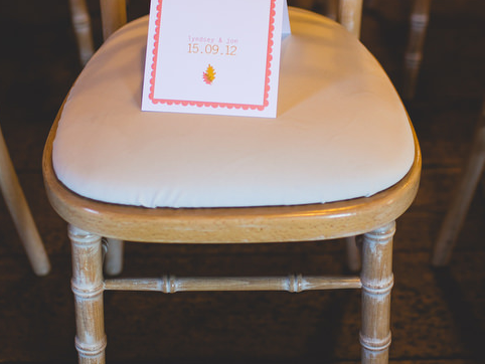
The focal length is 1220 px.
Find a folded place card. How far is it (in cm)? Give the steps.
Pixel: (214, 47)
Edges: (143, 85), (287, 11)
Apparent size = sqrt((287 - 143)^2 + (85 - 11)^2) = 162 px
Actual size ≈ 18.3 cm
Distance = focal length * actual size / apparent size = 1220 * 18.3 / 162 = 137.8 cm
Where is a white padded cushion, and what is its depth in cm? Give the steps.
Pixel: (237, 151)
Edges: (53, 145), (407, 121)
Apparent size = sqrt((407 - 53)^2 + (145 - 121)^2) = 355 px
Actual size ≈ 38.7 cm
Distance = focal length * actual size / apparent size = 1220 * 38.7 / 355 = 133.0 cm
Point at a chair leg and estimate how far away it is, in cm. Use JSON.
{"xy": [91, 357], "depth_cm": 142.0}
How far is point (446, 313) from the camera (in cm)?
176.4
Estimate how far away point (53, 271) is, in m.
1.848
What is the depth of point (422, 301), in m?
1.786
